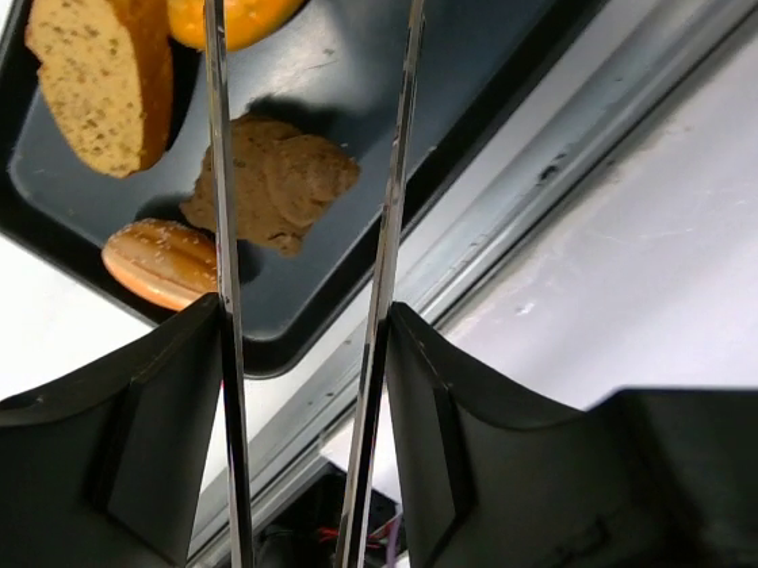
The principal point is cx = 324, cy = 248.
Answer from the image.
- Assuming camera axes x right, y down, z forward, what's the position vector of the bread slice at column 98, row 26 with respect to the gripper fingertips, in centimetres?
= (-9.6, -11.7, 8.9)
